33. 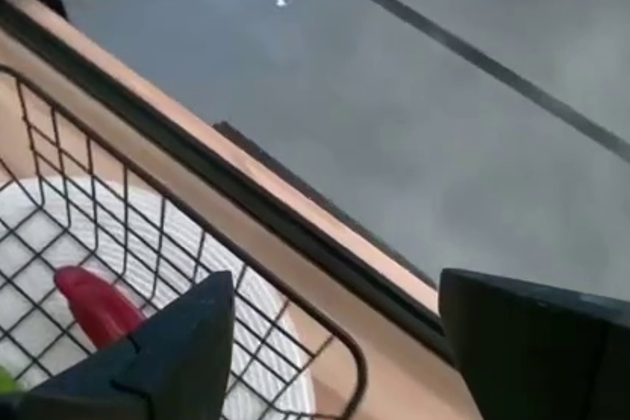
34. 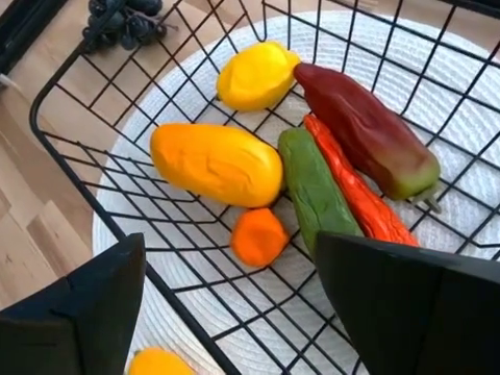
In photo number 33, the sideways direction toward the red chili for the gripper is left.
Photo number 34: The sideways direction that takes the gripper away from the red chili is left.
